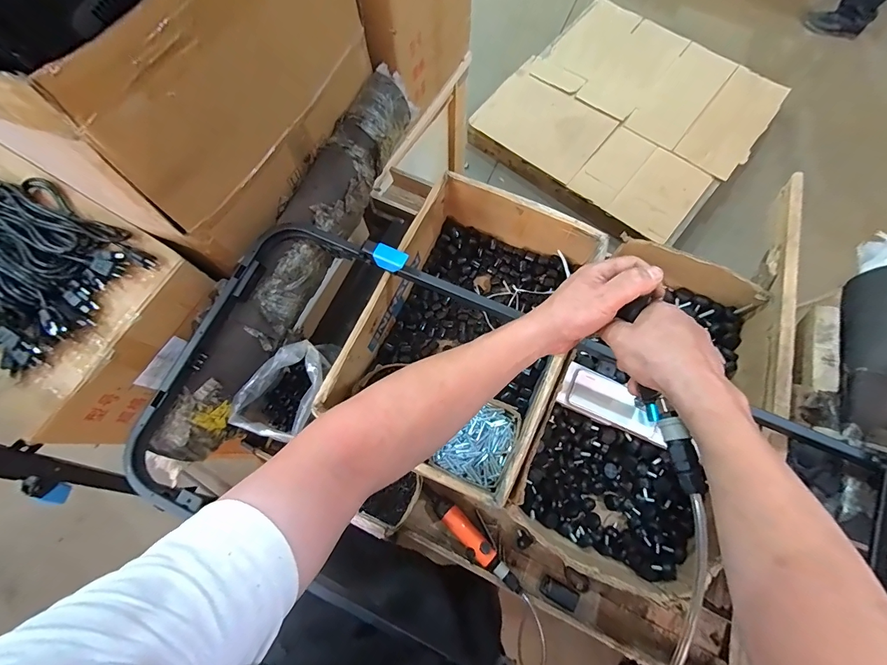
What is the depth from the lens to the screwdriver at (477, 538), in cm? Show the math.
Edge pixels: (423, 488), (521, 595)
Actual span across the view ≈ 27.9 cm
Apparent span = √((521 − 423)² + (595 − 488)²) = 145 px
Focal length ≈ 390 px
Depth = focal length × actual span ÷ apparent span = 390 × 27.9 ÷ 145 = 75.0 cm
